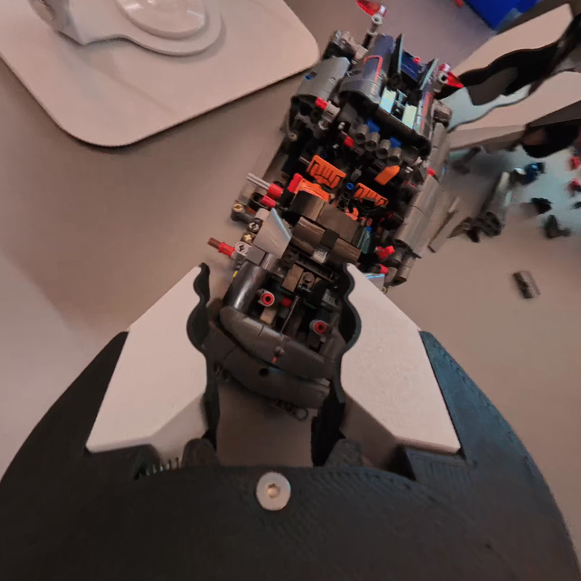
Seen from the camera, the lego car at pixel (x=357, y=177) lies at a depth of 18.6 centimeters.
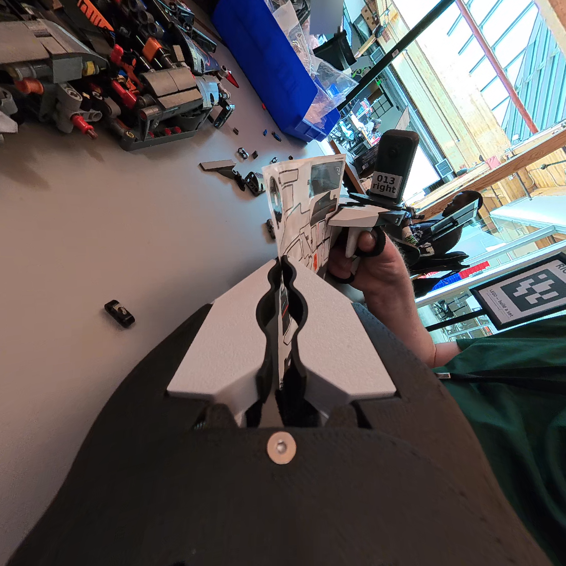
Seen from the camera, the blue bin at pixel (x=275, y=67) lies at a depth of 46.7 centimeters.
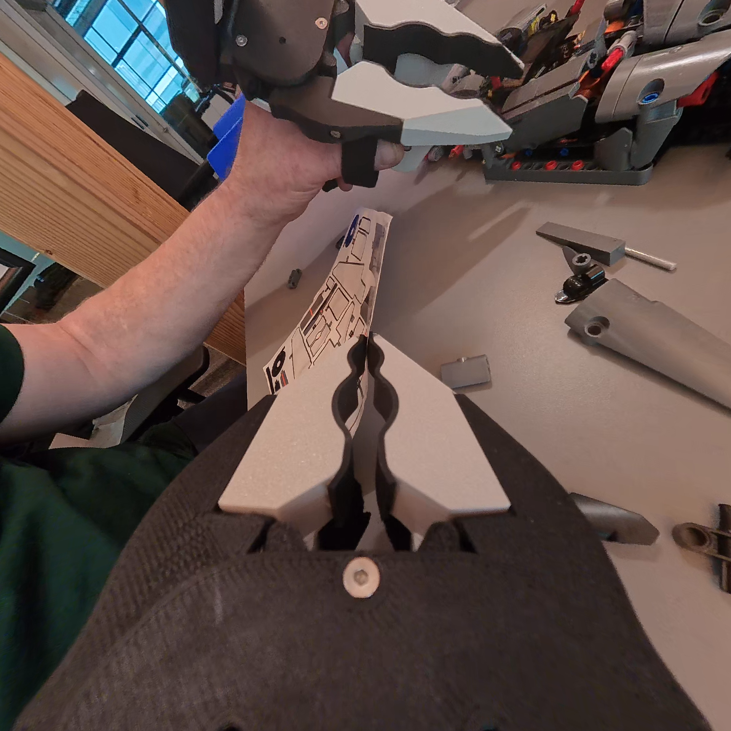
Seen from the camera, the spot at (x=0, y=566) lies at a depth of 17.6 centimeters.
